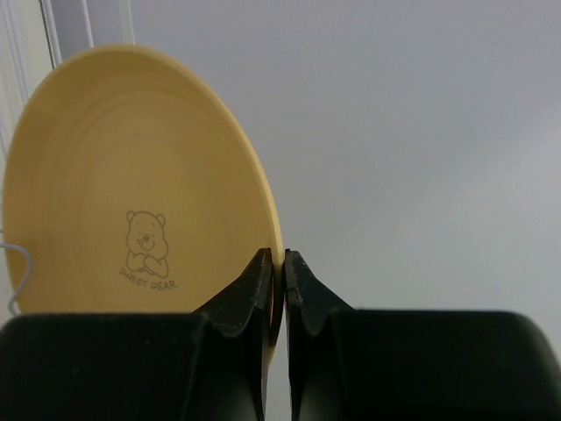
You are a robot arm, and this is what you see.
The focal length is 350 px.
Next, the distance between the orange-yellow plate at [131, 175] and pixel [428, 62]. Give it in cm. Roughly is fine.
37 cm.
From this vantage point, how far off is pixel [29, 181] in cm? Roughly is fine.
19 cm.
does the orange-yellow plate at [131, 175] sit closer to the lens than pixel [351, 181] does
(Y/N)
Y.
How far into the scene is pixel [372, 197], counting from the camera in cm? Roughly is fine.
44 cm.
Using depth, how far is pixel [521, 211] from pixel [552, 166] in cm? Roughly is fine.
6 cm.
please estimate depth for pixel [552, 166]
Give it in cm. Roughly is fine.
42 cm.
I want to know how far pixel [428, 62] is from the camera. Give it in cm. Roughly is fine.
40 cm.
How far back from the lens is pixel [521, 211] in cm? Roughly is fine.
44 cm.
